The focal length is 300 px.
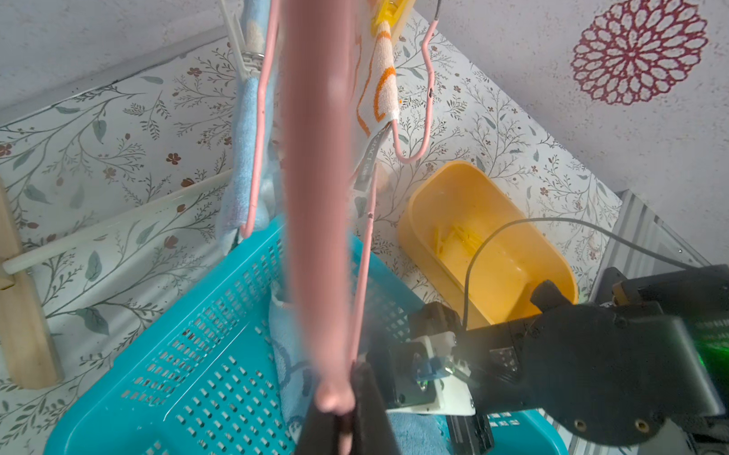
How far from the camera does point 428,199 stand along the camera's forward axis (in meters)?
0.469

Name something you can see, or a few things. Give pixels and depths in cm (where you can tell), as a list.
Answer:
- yellow pin [389, 6]: 26.6 cm
- yellow tub [414, 221]
- pink hanger [316, 174]
- pale pin [241, 44]: 19.5 cm

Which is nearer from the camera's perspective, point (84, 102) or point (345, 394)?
point (345, 394)

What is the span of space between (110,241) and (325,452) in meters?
0.378

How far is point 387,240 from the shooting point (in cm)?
42.2

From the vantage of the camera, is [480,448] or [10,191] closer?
[480,448]

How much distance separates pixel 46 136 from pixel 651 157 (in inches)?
38.29

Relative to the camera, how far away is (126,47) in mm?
417

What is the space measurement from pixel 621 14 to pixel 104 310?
843 mm

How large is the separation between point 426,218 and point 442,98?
261 mm

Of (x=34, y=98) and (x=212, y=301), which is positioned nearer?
(x=212, y=301)

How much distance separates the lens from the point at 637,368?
14.2cm

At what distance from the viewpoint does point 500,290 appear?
46.8cm

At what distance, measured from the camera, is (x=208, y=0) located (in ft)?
1.532

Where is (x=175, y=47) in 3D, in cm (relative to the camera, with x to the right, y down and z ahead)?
(-29.7, -26.8, 45.0)

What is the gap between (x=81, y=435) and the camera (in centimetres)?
20.9

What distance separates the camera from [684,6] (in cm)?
46.4

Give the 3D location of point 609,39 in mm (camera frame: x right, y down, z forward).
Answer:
(436, -317, 539)
